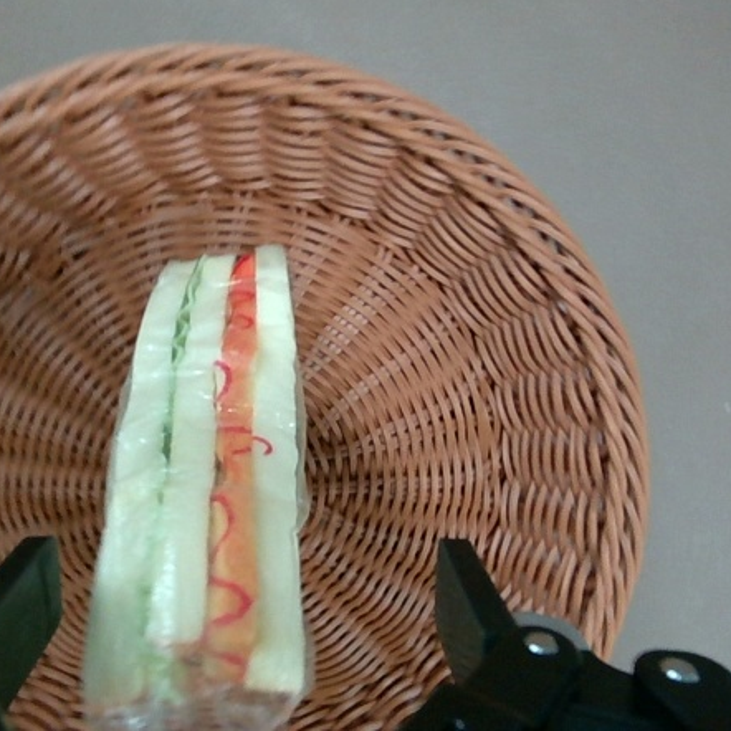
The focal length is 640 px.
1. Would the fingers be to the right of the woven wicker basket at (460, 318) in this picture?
no
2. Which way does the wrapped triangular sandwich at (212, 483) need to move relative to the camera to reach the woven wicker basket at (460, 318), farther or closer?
farther
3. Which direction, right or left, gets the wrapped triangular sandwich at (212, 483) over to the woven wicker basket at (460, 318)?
right
